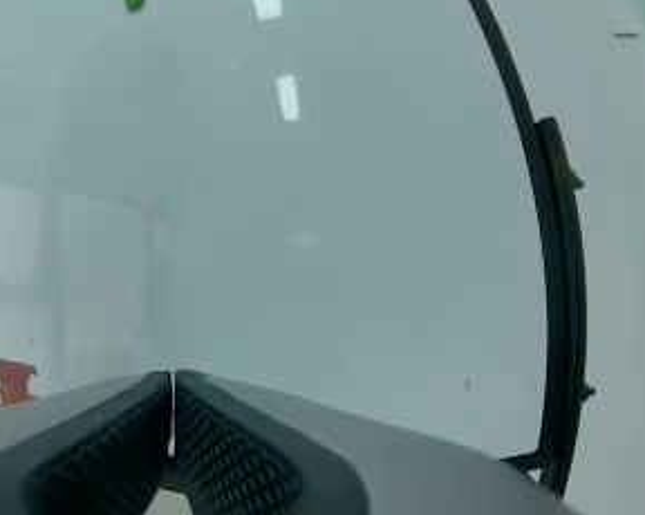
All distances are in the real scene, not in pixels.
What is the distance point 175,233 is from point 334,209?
0.159m

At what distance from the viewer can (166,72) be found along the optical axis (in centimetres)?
31.9

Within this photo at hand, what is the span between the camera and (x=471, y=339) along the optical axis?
1.064 ft

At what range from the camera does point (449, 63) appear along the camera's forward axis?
0.325 meters

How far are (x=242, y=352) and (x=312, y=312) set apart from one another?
76 mm

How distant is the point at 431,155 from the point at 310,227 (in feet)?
0.426

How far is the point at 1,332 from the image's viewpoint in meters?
0.326

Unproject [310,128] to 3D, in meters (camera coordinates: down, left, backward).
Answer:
(-0.122, 0.007, -0.322)

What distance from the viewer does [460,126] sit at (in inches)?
12.77

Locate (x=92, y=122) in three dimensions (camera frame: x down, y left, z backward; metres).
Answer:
(-0.163, 0.266, -0.319)

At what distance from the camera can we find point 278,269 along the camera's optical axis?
323 mm

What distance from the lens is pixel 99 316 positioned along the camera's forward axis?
0.324 meters

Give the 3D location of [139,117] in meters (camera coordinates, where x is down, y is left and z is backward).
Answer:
(-0.158, 0.196, -0.320)

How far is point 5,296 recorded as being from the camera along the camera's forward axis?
1.064 ft

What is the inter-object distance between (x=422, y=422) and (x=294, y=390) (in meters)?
0.120

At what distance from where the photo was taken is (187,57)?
32.0cm

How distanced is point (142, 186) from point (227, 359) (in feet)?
0.663

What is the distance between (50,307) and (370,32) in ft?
1.600
